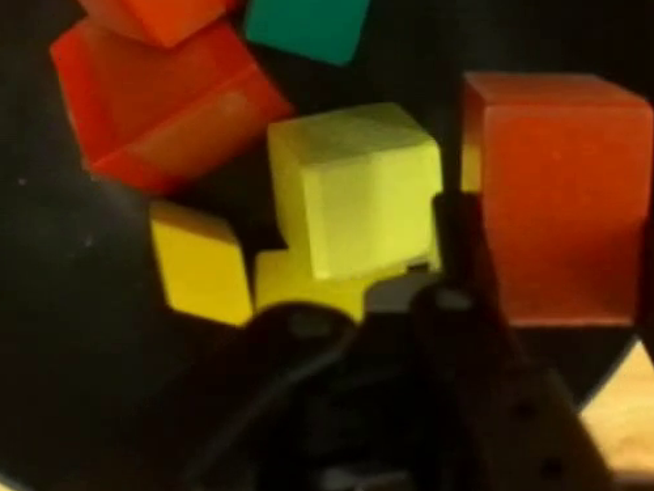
**what depth is the yellow-green block @ 362,210 at**
21.0 centimetres

**How far into the scene is the red block @ 567,203, counting from the camera?**
15.4 centimetres

**Straight-line distance, pixel 357,155 to pixel 339,231?**
1.7 centimetres

**Does pixel 602,437 or pixel 64,427 sit farther from the camera?**
Pixel 602,437

